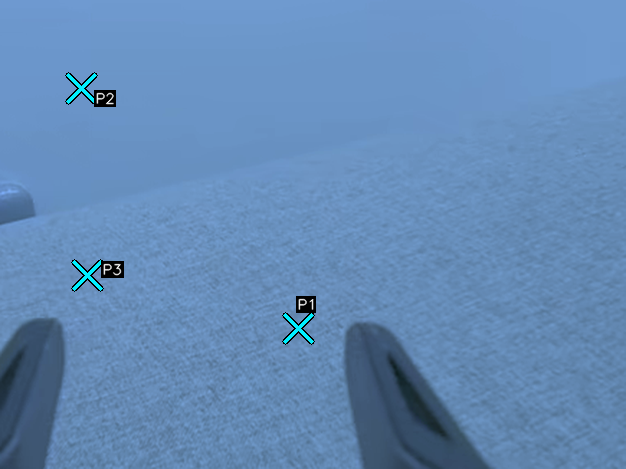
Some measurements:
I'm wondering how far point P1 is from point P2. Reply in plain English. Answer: Just about 41.2 cm.
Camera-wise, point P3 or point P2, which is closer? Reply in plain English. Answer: I'd say point P3.
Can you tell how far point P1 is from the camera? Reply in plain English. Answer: About 21.9 cm from the camera.
